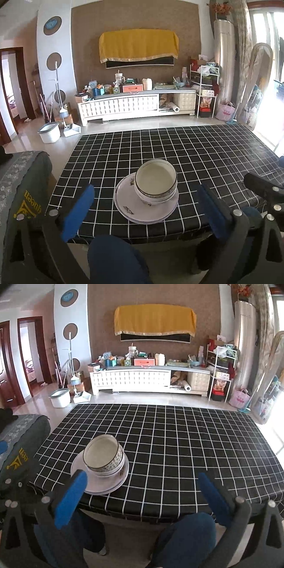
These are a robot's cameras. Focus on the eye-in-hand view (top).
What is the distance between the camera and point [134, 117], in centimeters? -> 194.7 cm, roughly.
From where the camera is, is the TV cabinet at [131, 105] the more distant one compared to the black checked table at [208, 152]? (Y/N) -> Y
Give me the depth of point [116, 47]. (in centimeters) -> Roughly 157.6 cm.
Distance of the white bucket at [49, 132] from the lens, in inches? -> Its depth is about 57.4 in.
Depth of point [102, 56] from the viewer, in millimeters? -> It's roughly 1612 mm from the lens.
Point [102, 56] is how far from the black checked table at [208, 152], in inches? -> My estimate is 74.8 in.
